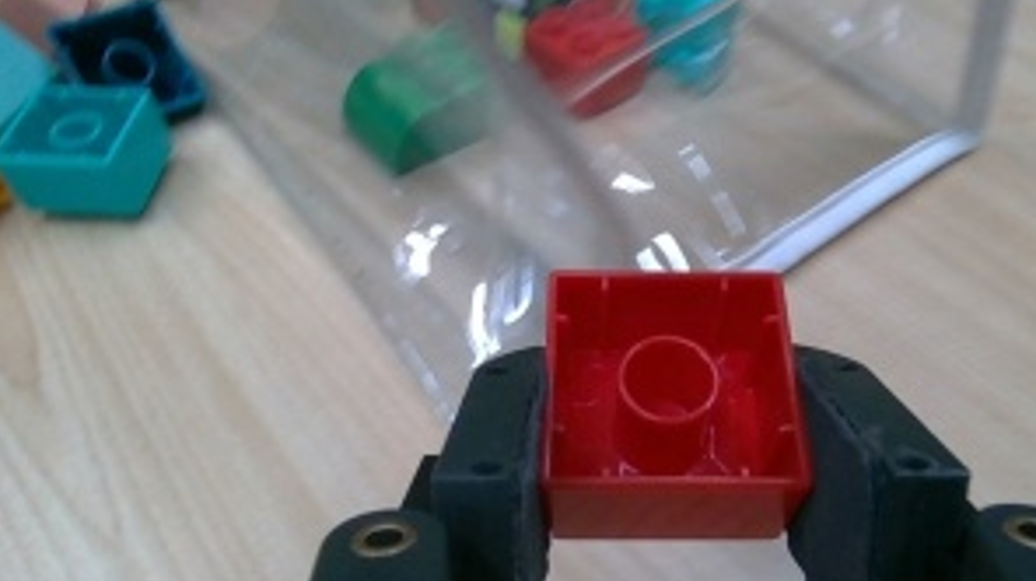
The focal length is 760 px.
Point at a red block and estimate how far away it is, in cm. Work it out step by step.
Pixel: (582, 33)
Edge pixels: (555, 7), (627, 97)
Size in pixels = √((627 - 555)² + (97 - 7)²) = 115 px
Actual size ≈ 3.8 cm
Distance from the camera = focal length × actual size / size in pixels = 760 × 3.8 / 115 = 25.1 cm
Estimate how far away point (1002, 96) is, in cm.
27.6
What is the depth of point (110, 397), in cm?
18.4
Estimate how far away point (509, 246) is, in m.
0.219
